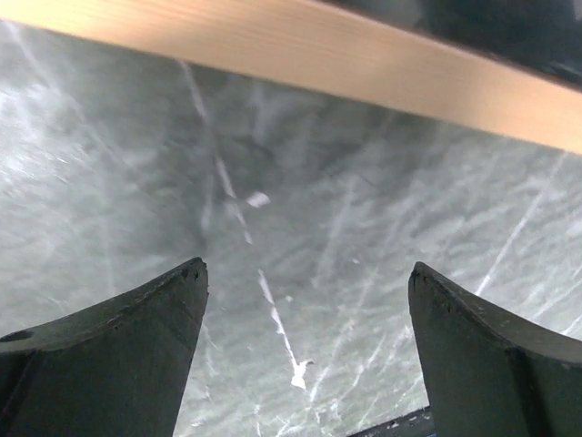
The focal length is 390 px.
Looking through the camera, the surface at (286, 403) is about 25.5cm away.
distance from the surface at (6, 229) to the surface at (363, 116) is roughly 12.3cm
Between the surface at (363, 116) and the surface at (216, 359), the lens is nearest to the surface at (363, 116).
